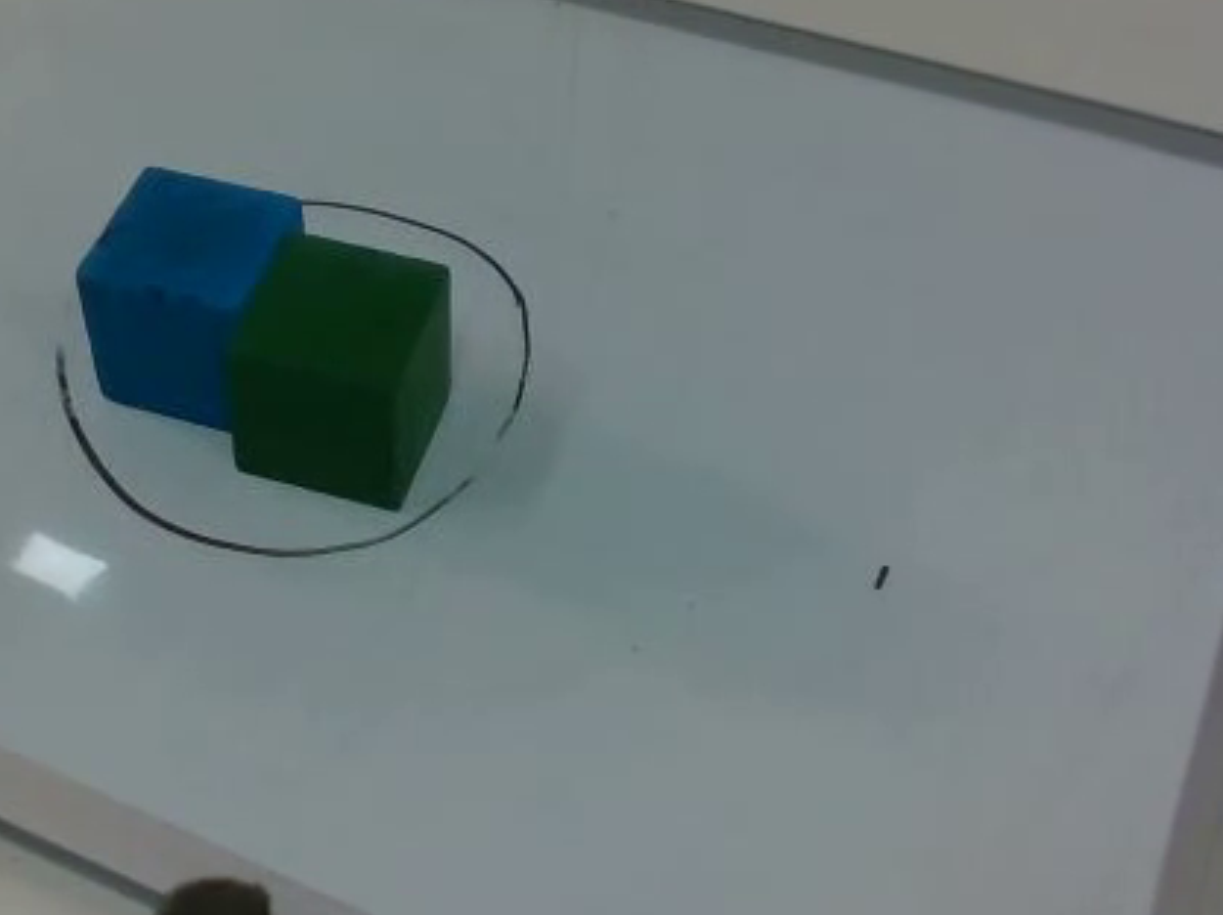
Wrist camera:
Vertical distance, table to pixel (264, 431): 0.03 meters.
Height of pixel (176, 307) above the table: 0.05 meters.
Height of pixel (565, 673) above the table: 0.00 meters.
